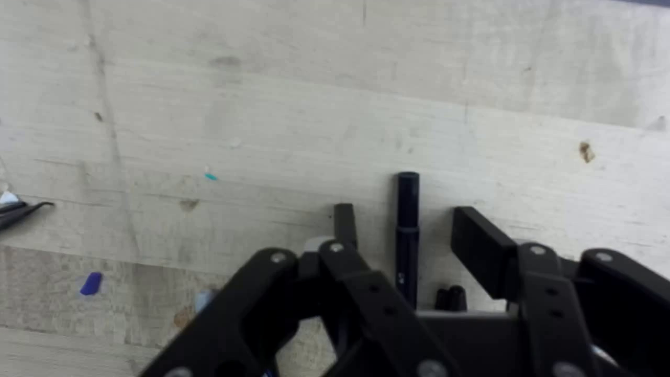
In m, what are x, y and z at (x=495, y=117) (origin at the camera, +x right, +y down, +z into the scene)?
(0.064, -0.030, 0.156)

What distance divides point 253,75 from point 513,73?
10.3 cm

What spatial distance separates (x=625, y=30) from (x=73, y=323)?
276 millimetres

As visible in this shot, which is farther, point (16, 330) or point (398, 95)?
point (16, 330)

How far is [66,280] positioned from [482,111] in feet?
0.67

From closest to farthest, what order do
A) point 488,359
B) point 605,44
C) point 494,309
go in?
1. point 488,359
2. point 605,44
3. point 494,309

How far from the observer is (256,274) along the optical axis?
11.0 cm

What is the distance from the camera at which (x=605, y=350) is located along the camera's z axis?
11.3 centimetres

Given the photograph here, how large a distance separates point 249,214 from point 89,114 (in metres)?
0.08

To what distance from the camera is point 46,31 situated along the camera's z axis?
6.00 inches

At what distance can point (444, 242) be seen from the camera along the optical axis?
172mm

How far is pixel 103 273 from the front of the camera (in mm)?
183

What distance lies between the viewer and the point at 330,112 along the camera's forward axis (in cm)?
15.8

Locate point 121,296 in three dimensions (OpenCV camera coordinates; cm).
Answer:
(-10.4, 5.1, 18.6)

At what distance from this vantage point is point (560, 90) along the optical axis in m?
0.15

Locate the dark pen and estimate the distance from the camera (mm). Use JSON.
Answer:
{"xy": [407, 210], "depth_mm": 160}

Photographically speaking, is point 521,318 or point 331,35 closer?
point 521,318

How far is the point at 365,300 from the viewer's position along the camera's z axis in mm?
92
